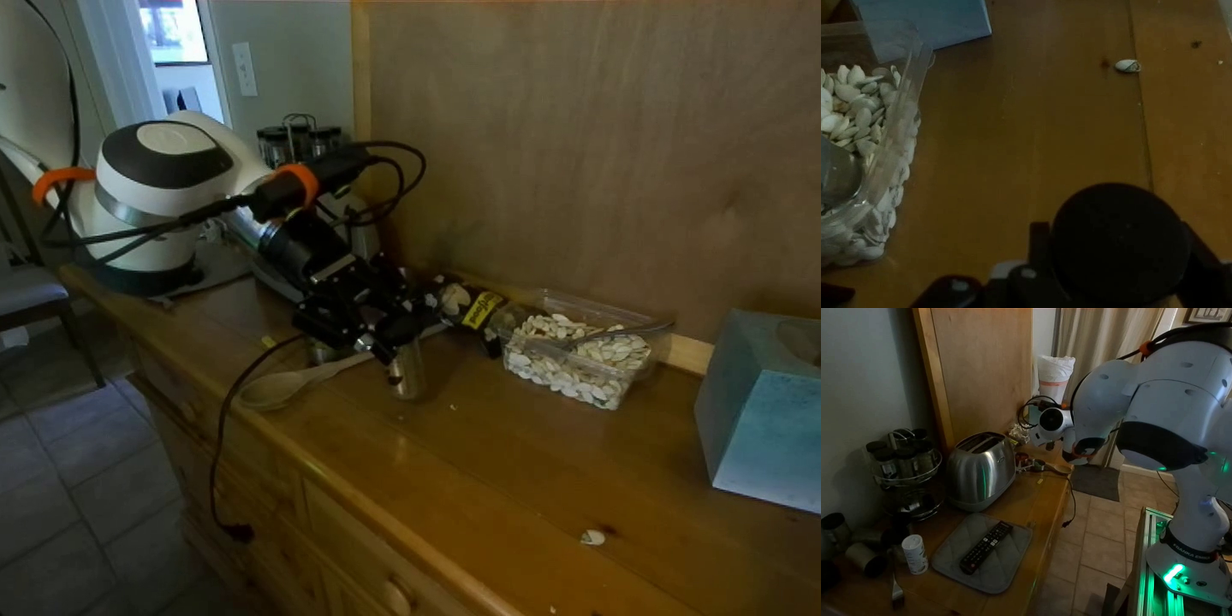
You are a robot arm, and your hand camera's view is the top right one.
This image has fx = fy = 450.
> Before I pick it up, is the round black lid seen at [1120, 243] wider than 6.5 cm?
no
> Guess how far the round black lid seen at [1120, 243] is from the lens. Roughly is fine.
5 in.
